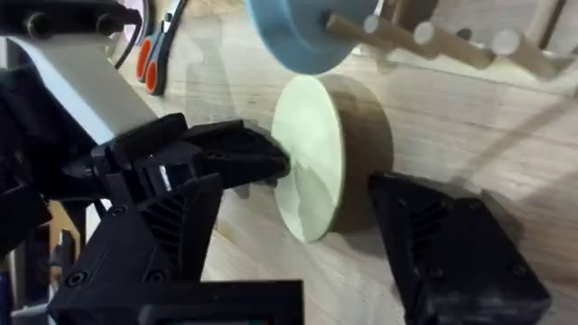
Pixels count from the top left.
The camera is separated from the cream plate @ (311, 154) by 0.223 m.
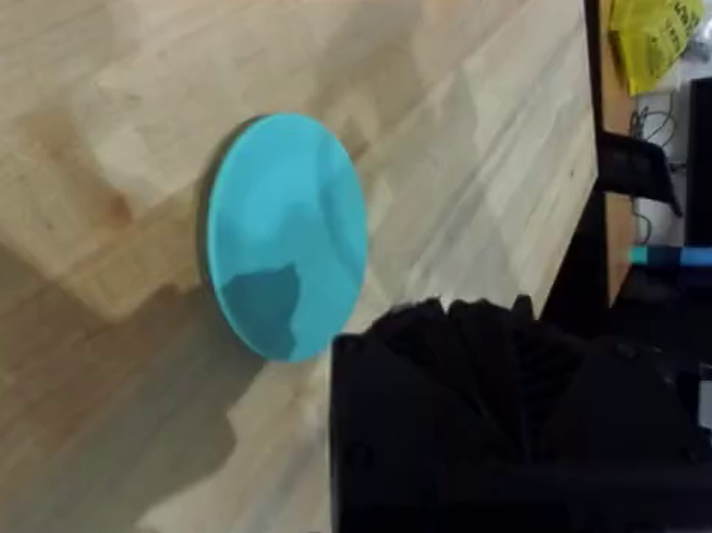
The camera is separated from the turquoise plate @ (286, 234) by 0.254 m.
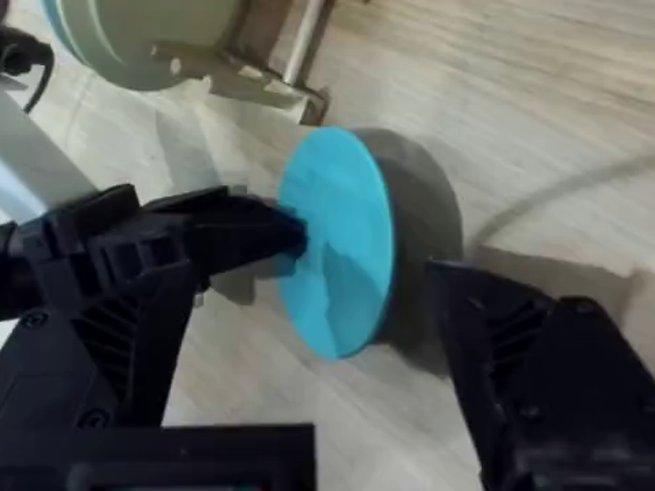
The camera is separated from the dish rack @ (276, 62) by 0.292 m.
